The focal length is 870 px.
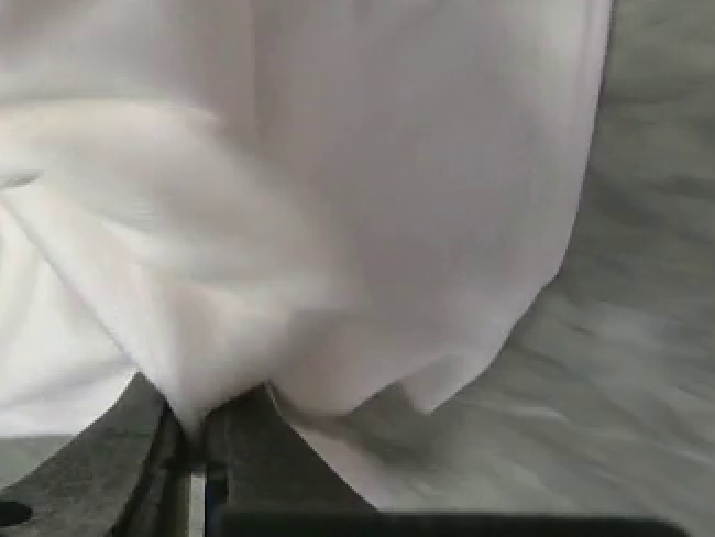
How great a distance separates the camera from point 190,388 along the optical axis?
112 millimetres

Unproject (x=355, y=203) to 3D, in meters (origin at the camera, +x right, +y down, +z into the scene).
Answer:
(-0.001, -0.013, 0.170)

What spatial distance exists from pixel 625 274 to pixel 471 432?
5.8 centimetres

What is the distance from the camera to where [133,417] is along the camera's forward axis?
101 millimetres

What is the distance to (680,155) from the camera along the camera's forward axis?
16.0 cm

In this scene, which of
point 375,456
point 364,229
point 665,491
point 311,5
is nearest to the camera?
point 311,5

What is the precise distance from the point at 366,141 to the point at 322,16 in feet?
0.082

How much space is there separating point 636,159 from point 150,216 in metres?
0.088

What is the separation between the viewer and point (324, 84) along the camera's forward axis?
0.521 ft

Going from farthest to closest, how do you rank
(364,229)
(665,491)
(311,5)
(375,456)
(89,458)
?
(375,456), (665,491), (364,229), (311,5), (89,458)

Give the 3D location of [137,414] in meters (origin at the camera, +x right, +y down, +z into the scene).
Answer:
(-0.026, 0.018, 0.102)

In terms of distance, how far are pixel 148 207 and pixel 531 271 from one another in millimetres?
82

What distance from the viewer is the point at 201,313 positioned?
13.5 centimetres

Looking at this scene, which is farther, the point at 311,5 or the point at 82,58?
the point at 311,5

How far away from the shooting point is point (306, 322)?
14.4 centimetres

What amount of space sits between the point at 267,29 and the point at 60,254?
0.054m

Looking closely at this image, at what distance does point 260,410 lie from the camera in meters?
0.106

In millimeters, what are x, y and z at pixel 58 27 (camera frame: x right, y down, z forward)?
(-45, -36, 125)

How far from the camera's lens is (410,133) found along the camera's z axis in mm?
165

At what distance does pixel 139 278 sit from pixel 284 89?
4.6cm

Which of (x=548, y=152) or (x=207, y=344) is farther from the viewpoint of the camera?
(x=548, y=152)

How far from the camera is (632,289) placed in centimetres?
17.7

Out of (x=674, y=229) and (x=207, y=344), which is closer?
(x=207, y=344)
